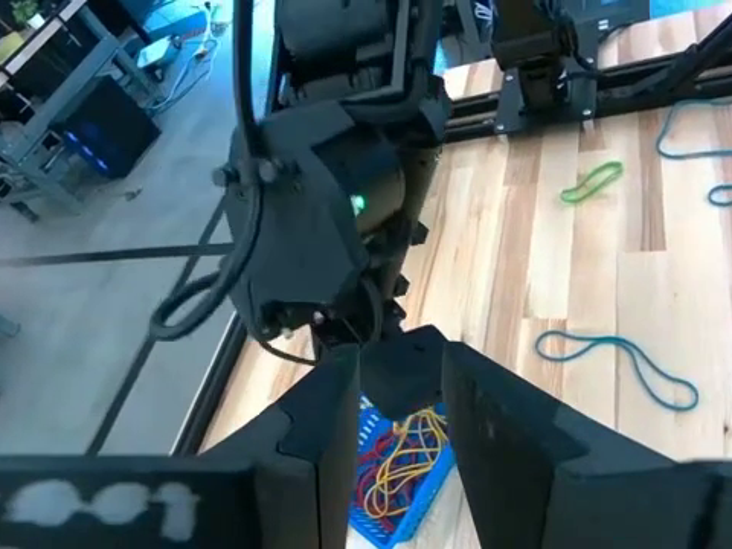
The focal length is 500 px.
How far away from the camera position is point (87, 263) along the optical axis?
280.5cm

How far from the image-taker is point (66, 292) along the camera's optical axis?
2.708 meters

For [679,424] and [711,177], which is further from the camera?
[711,177]

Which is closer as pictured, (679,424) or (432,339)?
(432,339)

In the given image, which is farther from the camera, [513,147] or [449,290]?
[513,147]

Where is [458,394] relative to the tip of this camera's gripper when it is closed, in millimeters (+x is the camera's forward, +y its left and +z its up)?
(-17, -9, -2)

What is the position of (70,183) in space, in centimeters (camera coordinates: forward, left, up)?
(348.1, 210.9, 64.8)

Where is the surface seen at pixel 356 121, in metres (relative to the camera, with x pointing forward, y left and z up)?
(0.212, 0.004, 0.066)

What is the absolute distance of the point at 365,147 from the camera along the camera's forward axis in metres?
0.210

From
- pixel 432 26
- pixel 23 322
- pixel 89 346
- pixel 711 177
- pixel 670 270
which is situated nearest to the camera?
pixel 432 26

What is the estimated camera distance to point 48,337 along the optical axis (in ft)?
8.261

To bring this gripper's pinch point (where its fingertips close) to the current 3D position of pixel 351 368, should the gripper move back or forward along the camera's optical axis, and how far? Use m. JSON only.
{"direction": "back", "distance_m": 0.019}

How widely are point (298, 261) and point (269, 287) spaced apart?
1.01 inches

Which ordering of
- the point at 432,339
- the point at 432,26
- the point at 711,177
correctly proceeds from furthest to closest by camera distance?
the point at 711,177 → the point at 432,339 → the point at 432,26

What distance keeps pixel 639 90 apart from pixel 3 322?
3.164m

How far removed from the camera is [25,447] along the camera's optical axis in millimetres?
2093

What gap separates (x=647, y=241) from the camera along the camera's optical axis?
0.503 meters

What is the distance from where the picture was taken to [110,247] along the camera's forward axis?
9.135 ft

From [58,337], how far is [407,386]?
107.75 inches

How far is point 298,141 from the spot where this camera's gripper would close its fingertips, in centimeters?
11.0

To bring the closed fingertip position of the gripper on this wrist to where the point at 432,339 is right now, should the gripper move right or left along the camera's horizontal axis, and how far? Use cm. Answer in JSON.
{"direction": "right", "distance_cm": 3.0}

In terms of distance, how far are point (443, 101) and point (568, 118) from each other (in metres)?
0.432

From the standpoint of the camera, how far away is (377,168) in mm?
213

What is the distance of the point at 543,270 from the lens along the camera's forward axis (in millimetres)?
535

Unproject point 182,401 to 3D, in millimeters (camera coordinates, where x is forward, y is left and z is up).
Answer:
(1832, 690, -477)

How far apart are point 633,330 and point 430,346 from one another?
27.5cm

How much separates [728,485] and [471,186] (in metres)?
0.645
